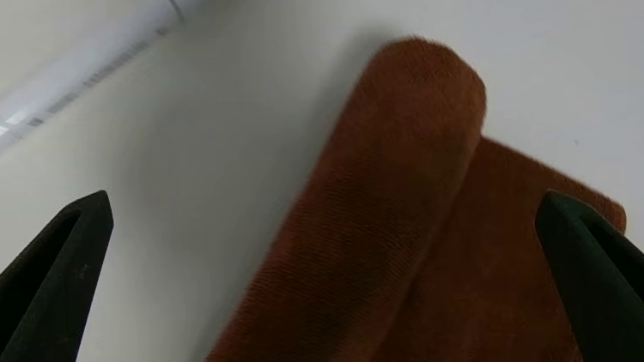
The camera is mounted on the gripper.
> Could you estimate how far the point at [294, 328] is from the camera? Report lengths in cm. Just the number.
17.3
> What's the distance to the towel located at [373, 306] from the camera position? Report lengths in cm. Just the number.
18.0
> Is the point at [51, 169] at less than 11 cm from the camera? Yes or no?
No
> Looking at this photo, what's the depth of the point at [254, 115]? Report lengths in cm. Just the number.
23.7
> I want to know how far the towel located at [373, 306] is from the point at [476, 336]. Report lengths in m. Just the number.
0.046
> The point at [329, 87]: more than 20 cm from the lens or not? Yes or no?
Yes
